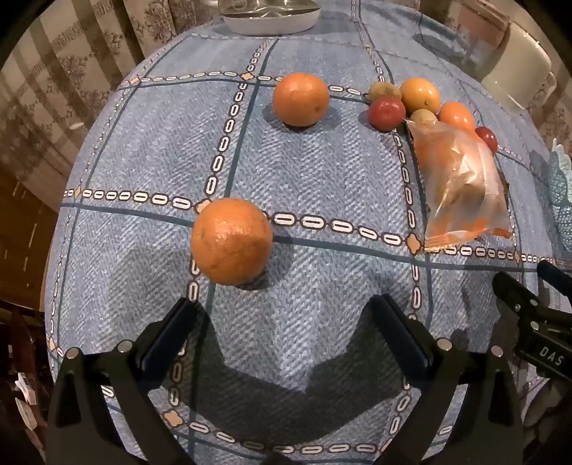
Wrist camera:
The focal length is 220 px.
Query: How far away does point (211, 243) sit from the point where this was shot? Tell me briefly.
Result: Approximately 87 millimetres.
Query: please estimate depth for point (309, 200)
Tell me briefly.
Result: Approximately 122 millimetres.
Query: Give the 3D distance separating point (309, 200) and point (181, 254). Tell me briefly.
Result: I'd say 78 millimetres.
